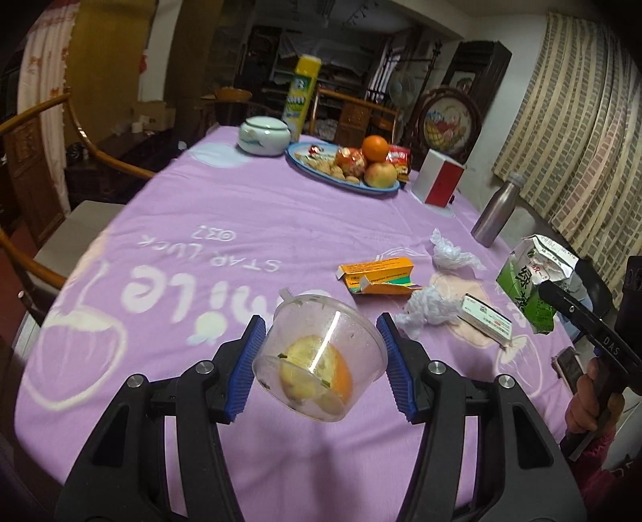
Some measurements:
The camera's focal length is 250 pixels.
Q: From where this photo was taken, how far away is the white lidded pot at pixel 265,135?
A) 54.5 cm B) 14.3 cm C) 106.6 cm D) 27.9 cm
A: A
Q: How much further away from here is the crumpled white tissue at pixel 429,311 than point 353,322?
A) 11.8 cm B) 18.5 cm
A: B
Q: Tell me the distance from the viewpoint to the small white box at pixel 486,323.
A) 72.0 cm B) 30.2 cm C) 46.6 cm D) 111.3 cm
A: B
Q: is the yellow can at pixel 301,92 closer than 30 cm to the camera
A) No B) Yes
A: A
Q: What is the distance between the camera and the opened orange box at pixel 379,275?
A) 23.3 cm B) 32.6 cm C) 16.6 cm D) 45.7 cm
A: B
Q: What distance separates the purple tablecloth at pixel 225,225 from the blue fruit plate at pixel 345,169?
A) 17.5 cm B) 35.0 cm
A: B
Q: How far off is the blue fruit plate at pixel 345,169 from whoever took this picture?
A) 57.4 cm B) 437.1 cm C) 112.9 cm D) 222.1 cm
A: A
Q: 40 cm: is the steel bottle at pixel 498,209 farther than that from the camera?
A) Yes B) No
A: A
